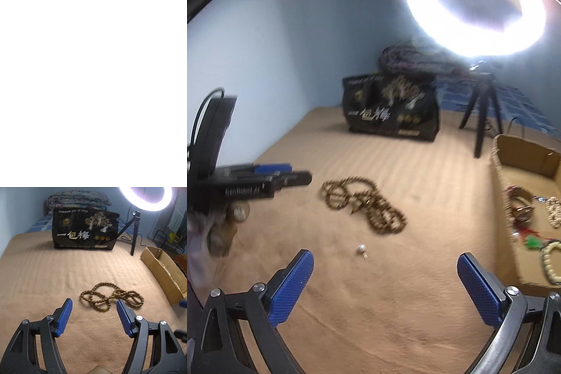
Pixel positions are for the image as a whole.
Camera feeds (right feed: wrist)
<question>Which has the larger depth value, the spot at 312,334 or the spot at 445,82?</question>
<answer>spot at 445,82</answer>
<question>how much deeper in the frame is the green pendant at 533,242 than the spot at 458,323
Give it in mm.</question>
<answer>27</answer>
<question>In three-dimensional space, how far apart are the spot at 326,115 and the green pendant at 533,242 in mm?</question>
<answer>680</answer>
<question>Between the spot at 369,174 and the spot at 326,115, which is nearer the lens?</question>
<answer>spot at 369,174</answer>
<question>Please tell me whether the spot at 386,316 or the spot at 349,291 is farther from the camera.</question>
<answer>spot at 349,291</answer>
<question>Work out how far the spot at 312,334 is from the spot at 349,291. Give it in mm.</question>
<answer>74</answer>
